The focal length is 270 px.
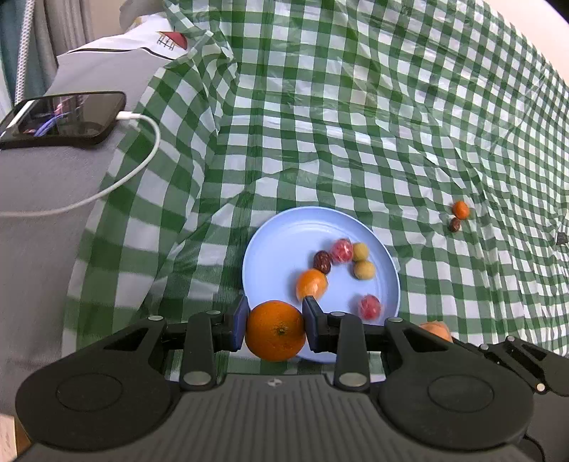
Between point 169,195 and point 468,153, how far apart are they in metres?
0.699

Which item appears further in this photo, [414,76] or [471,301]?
[414,76]

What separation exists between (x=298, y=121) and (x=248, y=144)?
127mm

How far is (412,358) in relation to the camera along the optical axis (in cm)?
6.4

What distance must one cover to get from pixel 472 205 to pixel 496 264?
5.41 inches

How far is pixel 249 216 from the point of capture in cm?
35.0

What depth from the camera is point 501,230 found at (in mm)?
432

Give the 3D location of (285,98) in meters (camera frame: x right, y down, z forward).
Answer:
(0.020, -0.286, 0.496)

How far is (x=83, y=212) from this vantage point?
0.173 metres

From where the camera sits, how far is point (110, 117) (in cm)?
18.7

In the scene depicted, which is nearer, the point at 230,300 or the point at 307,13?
the point at 230,300

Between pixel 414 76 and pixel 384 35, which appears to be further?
pixel 414 76

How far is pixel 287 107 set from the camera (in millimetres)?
497

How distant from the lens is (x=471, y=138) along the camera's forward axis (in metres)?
0.531

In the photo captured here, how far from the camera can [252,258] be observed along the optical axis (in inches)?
11.89

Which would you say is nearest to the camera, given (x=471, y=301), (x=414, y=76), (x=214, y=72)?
(x=471, y=301)

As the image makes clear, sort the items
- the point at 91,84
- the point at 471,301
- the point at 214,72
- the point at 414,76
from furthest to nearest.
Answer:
the point at 414,76, the point at 214,72, the point at 471,301, the point at 91,84

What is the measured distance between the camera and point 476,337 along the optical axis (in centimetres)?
30.3

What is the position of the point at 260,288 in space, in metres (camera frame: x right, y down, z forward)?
(-0.018, 0.058, 0.293)

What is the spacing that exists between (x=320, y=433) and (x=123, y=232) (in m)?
0.223

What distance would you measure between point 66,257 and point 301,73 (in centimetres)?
52.1

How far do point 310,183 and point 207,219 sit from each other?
16.9 cm

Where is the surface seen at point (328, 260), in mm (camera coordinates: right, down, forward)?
(64, 29, 319)
